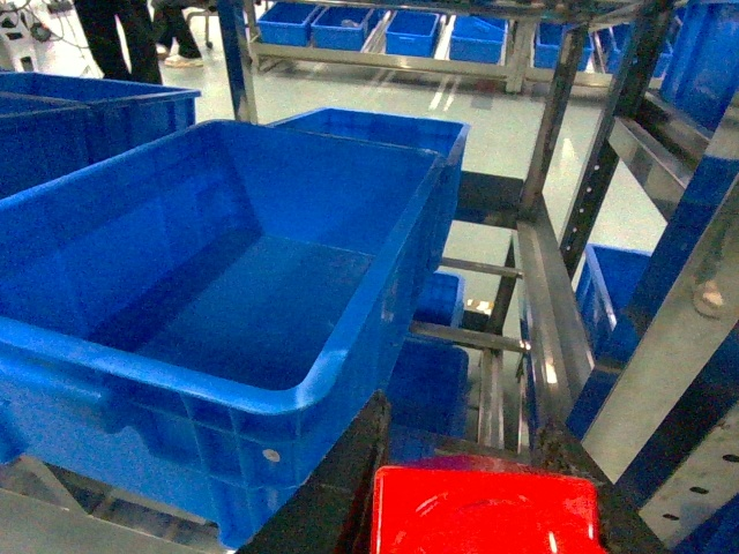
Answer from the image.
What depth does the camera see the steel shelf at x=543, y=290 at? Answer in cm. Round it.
74

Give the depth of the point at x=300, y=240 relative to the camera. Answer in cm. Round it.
69

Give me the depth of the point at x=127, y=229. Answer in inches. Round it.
20

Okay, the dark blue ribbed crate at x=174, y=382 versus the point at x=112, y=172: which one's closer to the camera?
dark blue ribbed crate at x=174, y=382

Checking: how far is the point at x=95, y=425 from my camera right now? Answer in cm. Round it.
25

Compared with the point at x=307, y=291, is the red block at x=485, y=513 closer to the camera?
yes

